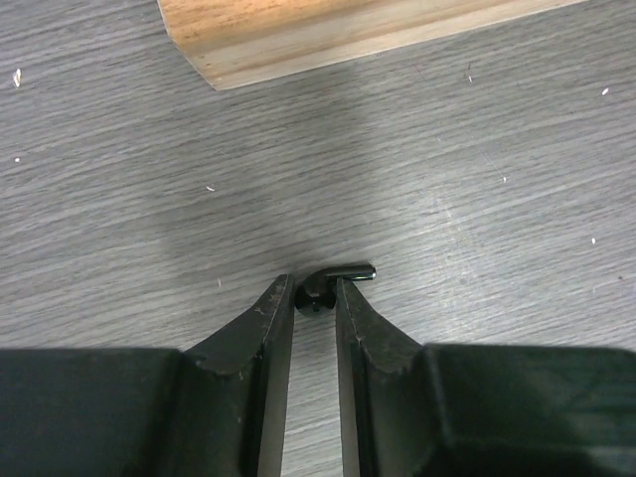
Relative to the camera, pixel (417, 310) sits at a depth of 15 cm.
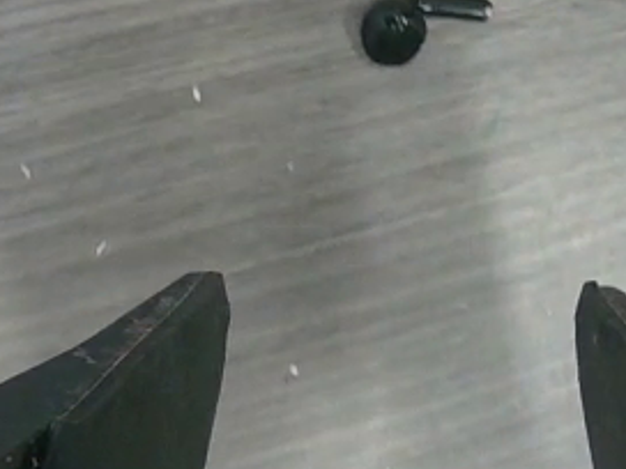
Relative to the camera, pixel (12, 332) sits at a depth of 22 cm.
